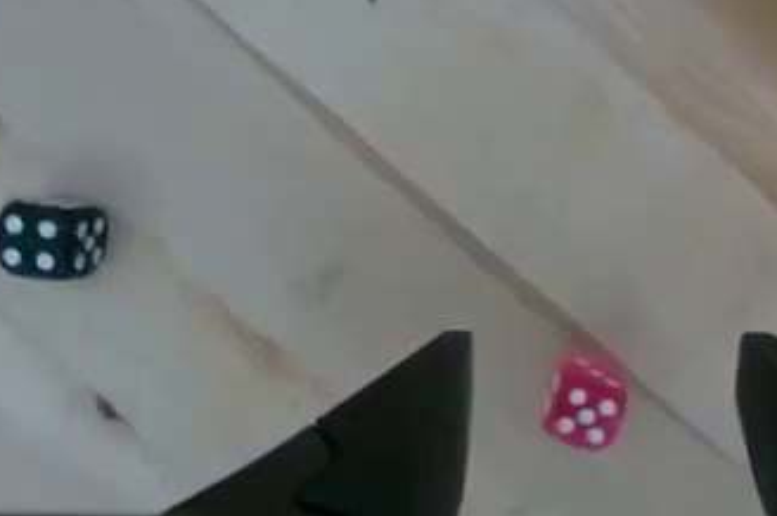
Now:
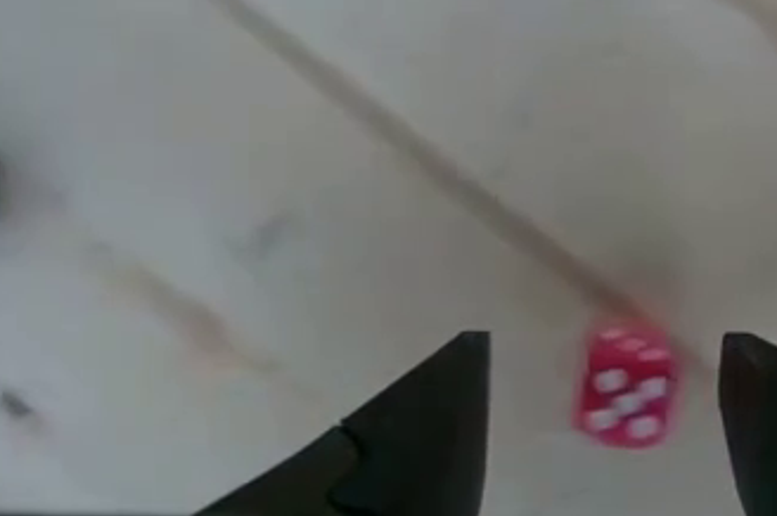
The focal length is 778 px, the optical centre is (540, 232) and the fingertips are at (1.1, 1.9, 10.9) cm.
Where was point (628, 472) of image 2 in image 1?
[590, 470]
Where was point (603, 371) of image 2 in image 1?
[568, 390]
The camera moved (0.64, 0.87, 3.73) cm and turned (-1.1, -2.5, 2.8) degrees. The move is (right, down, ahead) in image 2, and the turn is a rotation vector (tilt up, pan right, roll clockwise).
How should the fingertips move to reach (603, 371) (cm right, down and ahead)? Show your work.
In image 1: (568, 390)
Lens distortion: small
Without the rotation = (568, 390) rotated by (1.1, 2.5, -2.8) degrees = (609, 373)
Shift in x = 609 − 603 = 6 px, too small to triangulate
Depth ≈ 12.2 cm
Right of the camera = (x − centre x) × depth ÷ focal length = (603 − 540) × 12.2 ÷ 778 = 1.0 cm
Down from the camera = (y − centre y) × depth ÷ focal length = (371 − 232) × 12.2 ÷ 778 = 2.2 cm
From the fingertips = (right, down, depth) − fingertips = (1.0, 2.2, 12.2) − (1.1, 1.9, 10.9) = (-0.1, 0.3, 1.3) cm
If I closed now, would that point be between the fingertips? maybe
